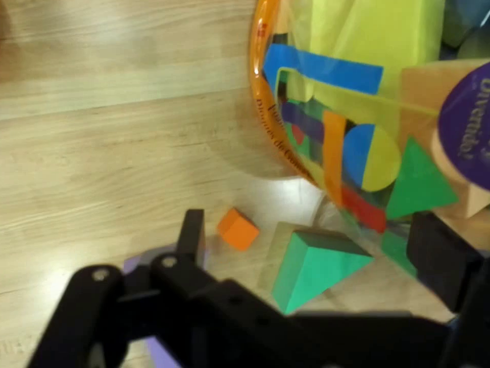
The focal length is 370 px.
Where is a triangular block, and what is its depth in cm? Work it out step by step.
Location: (323, 258)
Endpoints: (274, 283), (347, 237)
Size in the image = sqrt((347 - 274)**2 + (283 - 237)**2) = 86 px
True size ~ 8.7 cm
Distance = focal length * true size / size in the image = 370 * 8.7 / 86 = 37.4 cm
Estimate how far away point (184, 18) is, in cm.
29.0
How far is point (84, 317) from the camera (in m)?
0.09
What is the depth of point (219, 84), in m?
0.31
